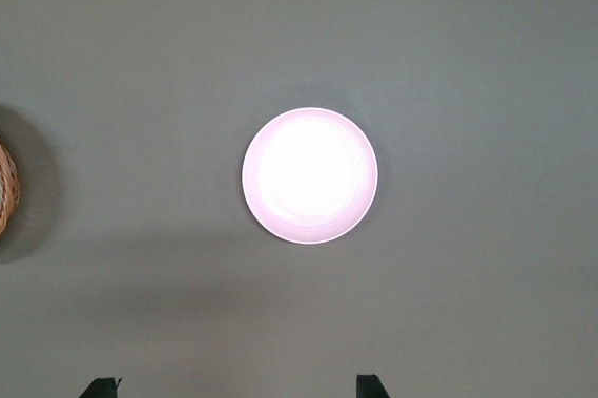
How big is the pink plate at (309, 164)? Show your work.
Physical size ≈ 19.6 cm
Edge pixels: (310, 108), (310, 243)
Apparent size = 243 - 108 = 135 px
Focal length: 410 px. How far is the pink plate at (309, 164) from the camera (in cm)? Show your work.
Depth = focal length * physical size / apparent size = 410 * 19.6 / 135 = 59.5 cm
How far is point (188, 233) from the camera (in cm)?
63.2
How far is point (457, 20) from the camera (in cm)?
57.8
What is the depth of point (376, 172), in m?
0.594
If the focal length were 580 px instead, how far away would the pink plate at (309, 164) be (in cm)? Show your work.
Depth = focal length * physical size / apparent size = 580 * 19.6 / 135 = 84.2 cm
